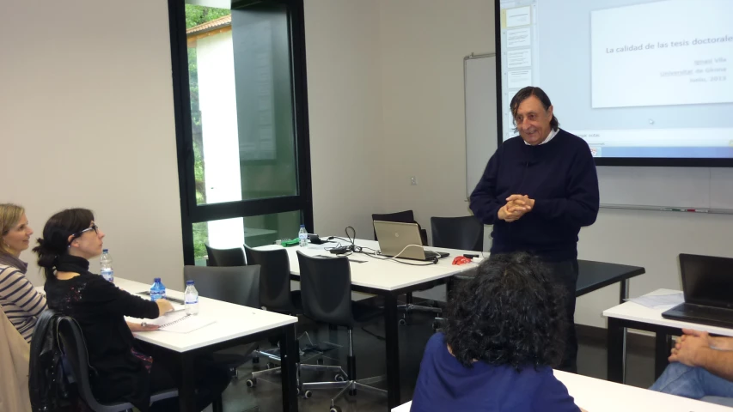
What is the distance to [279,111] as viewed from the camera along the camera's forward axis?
5910 millimetres

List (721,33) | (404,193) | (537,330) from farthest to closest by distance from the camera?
(404,193), (721,33), (537,330)

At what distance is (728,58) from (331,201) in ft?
11.6

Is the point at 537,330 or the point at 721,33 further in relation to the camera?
the point at 721,33

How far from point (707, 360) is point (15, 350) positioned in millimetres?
2765

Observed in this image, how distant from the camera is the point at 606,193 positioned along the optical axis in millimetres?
4887

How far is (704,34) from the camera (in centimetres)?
404

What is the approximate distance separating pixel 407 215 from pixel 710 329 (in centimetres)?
384

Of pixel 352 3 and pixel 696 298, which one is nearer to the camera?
pixel 696 298

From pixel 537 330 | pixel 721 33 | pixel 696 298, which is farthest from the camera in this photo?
pixel 721 33

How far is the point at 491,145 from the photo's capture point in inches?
225

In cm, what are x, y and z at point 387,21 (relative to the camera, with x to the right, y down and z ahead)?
(21, -188, 654)

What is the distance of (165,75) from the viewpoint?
491cm

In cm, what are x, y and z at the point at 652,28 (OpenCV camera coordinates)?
(191, -119, 428)

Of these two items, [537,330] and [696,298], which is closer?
[537,330]

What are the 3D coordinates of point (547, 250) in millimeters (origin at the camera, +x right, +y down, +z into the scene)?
(932, 228, 3291)

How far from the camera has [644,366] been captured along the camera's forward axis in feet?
14.6

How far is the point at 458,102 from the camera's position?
5.95m

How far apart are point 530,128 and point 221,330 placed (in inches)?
70.9

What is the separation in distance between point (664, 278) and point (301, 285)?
2.66 m

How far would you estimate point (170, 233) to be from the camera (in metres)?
4.97

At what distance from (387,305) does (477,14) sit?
320 cm

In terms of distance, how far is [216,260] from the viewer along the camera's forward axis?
4.52 metres
